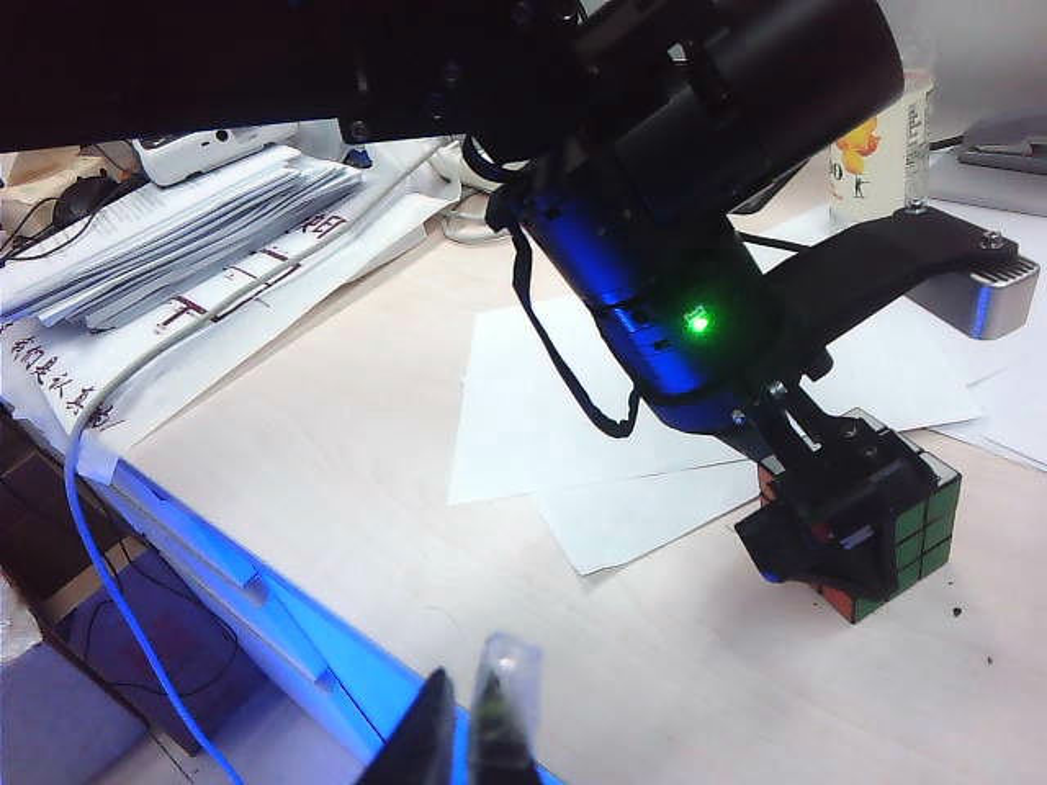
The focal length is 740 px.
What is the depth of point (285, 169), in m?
0.757
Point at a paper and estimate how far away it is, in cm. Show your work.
Pixel: (606, 524)
Endpoints: (555, 534), (735, 507)
Size in pixels = sqrt((735 - 555)**2 + (534 - 507)**2) = 182 px
True size ~ 9.7 cm
Depth = focal length * true size / size in pixels = 740 * 9.7 / 182 = 39.4 cm
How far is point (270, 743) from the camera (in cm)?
124.4
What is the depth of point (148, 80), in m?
0.183
